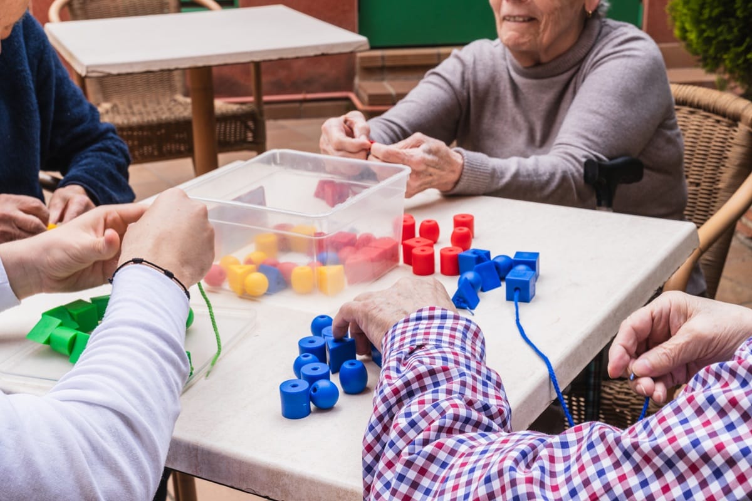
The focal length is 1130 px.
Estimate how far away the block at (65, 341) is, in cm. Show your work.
Opposite edges: (66, 327), (57, 352)
Actual span ≈ 2.9 cm
Span in the image = √((66 - 57)² + (352 - 327)²) = 27 px
Depth = focal length · actual span / span in the image = 1130 · 2.9 / 27 = 121.4 cm
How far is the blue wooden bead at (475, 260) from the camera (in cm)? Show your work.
Opposite edges: (458, 264), (490, 253)
Actual span ≈ 3.8 cm
Span in the image = √((490 - 458)² + (264 - 253)²) = 34 px
Depth = focal length · actual span / span in the image = 1130 · 3.8 / 34 = 126.3 cm
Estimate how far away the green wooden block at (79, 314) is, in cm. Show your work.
Opposite edges: (75, 300), (93, 329)
Actual span ≈ 3.9 cm
Span in the image = √((93 - 75)² + (329 - 300)²) = 34 px
Depth = focal length · actual span / span in the image = 1130 · 3.9 / 34 = 129.6 cm
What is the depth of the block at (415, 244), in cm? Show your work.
Opposite edges: (403, 262), (430, 240)
Actual span ≈ 4.5 cm
Span in the image = √((430 - 403)² + (262 - 240)²) = 35 px
Depth = focal length · actual span / span in the image = 1130 · 4.5 / 35 = 145.3 cm
